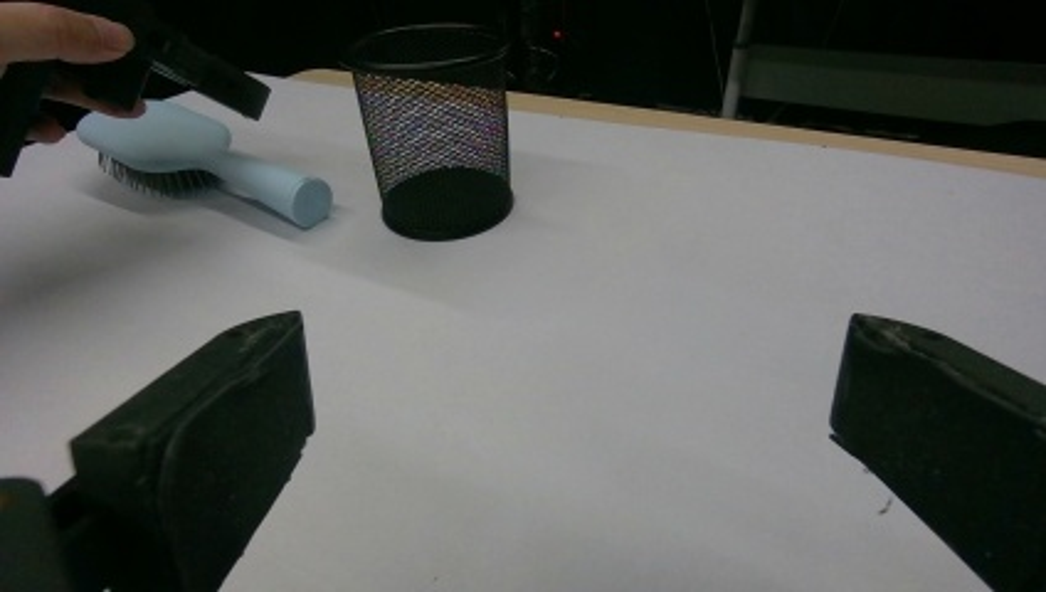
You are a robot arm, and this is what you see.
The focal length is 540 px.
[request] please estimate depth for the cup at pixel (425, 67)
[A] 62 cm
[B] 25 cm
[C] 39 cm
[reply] [B]
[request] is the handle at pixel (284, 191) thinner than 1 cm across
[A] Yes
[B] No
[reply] [B]
